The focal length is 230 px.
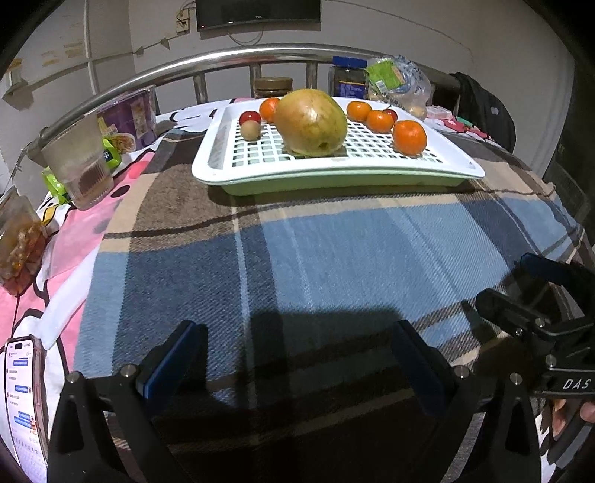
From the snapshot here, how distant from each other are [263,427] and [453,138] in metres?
0.555

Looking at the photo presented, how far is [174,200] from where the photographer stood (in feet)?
0.603

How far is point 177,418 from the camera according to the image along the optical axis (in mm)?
84

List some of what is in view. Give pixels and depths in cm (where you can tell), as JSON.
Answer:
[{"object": "small tan round fruit", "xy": [250, 130], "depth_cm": 23.4}, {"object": "steel rail", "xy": [223, 60]}, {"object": "big yellow-green mango", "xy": [311, 122], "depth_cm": 16.7}, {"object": "white slotted tray", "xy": [238, 164]}, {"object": "phone", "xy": [22, 401]}, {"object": "plastic cup", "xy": [80, 164]}]

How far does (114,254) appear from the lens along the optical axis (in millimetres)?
141

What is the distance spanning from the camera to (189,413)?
0.086m

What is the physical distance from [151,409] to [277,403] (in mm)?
60

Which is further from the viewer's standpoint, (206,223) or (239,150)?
(239,150)

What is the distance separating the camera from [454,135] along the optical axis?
366 millimetres

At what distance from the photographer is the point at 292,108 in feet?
0.552

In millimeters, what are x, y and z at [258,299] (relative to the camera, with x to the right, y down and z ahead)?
(-21, 25, 131)

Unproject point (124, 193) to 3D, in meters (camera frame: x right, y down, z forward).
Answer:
(-0.203, -0.075, 0.212)

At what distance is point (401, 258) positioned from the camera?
0.497ft

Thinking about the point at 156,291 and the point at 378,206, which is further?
the point at 378,206

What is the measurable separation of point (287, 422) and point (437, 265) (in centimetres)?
14.5

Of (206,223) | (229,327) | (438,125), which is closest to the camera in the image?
(229,327)

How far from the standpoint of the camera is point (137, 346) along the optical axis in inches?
4.16

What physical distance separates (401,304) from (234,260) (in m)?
0.111
